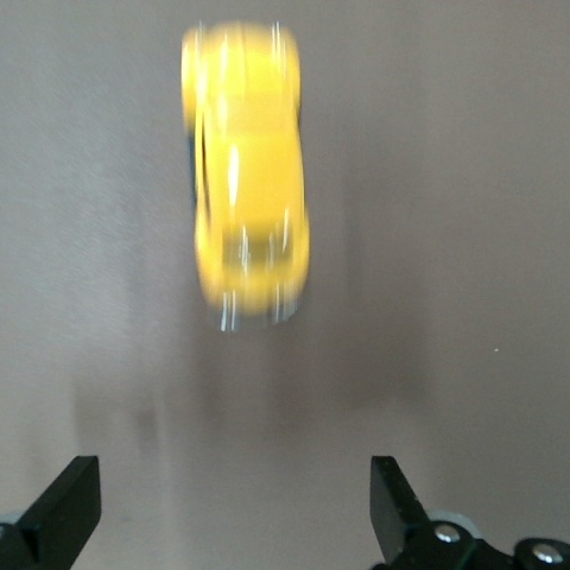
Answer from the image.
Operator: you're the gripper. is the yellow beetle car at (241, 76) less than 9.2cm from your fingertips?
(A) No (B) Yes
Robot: A
